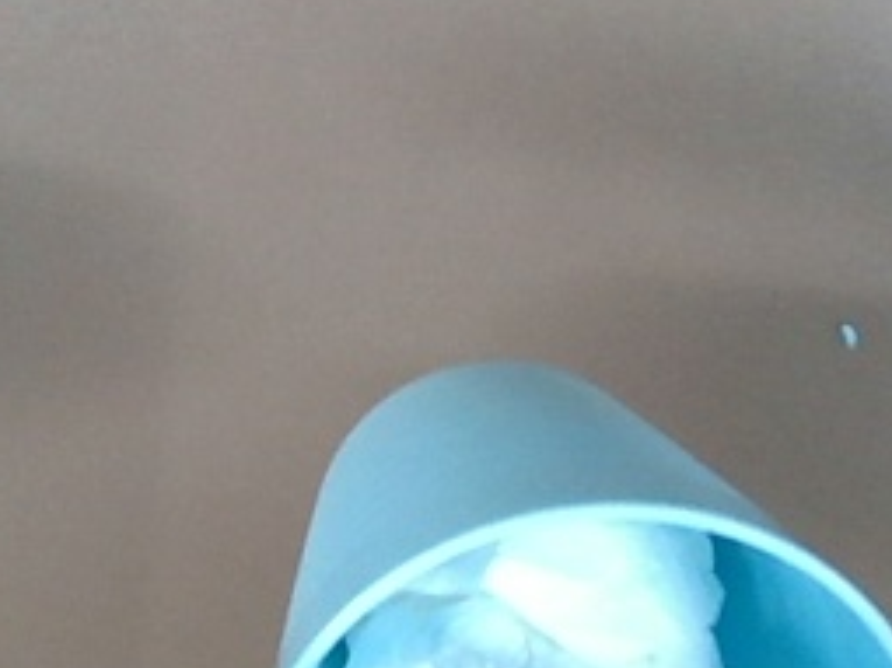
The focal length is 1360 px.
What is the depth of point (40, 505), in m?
0.40
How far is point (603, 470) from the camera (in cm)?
15.6
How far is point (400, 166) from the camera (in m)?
0.37
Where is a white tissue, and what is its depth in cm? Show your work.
Pixel: (550, 655)
Edge pixels: (348, 664), (722, 664)
Size in pixels = 722 - 348 = 374 px
Real size ≈ 4.9 cm
Distance = focal length * real size / size in pixels = 1360 * 4.9 / 374 = 17.8 cm
